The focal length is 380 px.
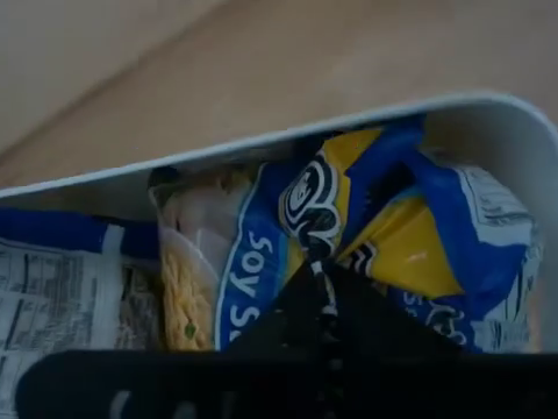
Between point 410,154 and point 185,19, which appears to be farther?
point 185,19

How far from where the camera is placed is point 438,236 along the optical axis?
0.102m

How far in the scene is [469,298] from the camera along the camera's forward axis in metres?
0.098

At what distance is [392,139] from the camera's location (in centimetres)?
10.7

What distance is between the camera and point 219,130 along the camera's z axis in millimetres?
168

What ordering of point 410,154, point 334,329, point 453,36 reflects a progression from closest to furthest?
point 334,329 → point 410,154 → point 453,36

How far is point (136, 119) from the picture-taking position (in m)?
0.168

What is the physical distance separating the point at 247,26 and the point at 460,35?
8.9cm

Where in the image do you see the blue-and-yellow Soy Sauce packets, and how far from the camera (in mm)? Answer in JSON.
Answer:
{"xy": [380, 221], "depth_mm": 105}

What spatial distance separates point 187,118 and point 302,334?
128 millimetres

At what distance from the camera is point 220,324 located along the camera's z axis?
11.4 cm

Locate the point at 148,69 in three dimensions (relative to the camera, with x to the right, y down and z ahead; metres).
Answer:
(-0.056, -0.060, 0.162)

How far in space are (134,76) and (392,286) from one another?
0.136 meters

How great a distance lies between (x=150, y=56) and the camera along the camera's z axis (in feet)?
0.527

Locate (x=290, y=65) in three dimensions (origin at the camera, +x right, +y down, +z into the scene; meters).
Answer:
(0.005, -0.061, 0.159)

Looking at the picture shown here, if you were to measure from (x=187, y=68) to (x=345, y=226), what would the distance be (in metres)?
0.104

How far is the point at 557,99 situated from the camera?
0.520 ft

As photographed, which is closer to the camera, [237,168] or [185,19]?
[237,168]
